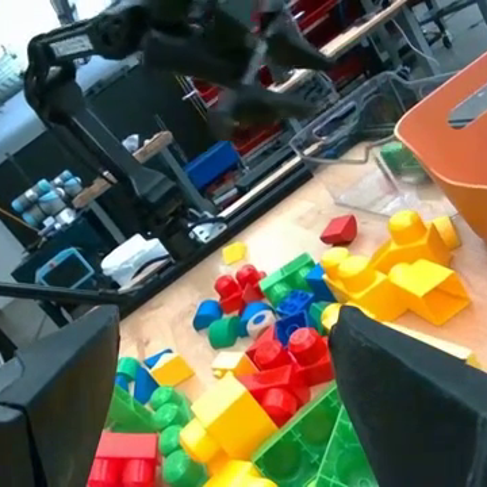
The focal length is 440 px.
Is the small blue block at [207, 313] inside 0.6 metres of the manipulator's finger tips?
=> yep
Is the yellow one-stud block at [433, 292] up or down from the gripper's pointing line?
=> down
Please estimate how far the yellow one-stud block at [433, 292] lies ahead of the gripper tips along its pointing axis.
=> about 0.194 metres
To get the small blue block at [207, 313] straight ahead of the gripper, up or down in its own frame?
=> down
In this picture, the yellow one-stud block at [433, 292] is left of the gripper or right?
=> right
